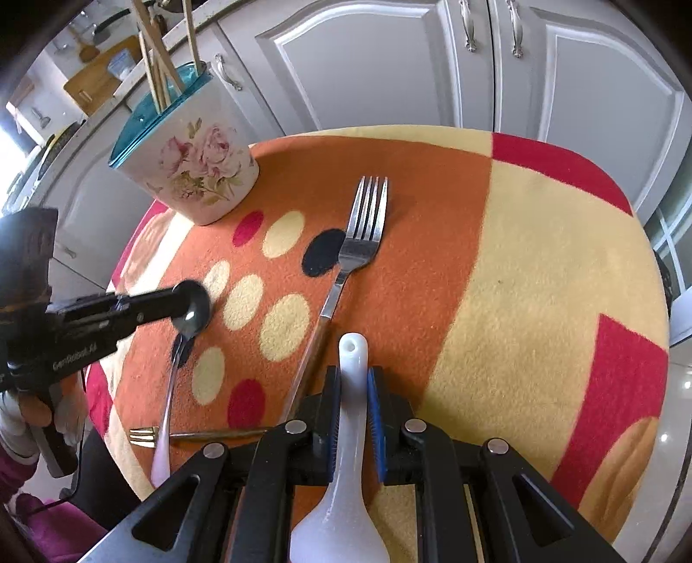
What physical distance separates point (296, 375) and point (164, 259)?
0.206 metres

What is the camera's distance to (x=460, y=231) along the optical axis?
13.9 cm

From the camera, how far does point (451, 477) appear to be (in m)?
0.053

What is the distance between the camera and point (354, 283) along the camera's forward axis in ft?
0.482

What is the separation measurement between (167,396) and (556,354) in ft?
0.811

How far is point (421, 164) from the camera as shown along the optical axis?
168 mm

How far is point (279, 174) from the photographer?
214mm

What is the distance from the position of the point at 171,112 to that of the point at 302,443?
20.6 cm

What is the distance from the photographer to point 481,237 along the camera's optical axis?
5.29 inches

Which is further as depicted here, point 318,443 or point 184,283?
point 184,283

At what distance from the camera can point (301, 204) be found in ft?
0.612

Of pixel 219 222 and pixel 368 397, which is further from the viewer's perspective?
pixel 219 222

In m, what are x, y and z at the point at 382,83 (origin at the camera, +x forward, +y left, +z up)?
(0.331, -0.058, 0.373)

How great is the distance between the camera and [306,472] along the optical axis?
0.063 metres

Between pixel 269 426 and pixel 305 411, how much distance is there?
0.185 feet

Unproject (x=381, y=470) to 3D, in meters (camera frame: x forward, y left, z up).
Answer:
(0.066, -0.010, -0.047)

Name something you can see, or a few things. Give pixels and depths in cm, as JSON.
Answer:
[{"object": "white ceramic spoon", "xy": [346, 477], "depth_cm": 10.1}]

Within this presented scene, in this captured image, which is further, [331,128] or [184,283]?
[331,128]
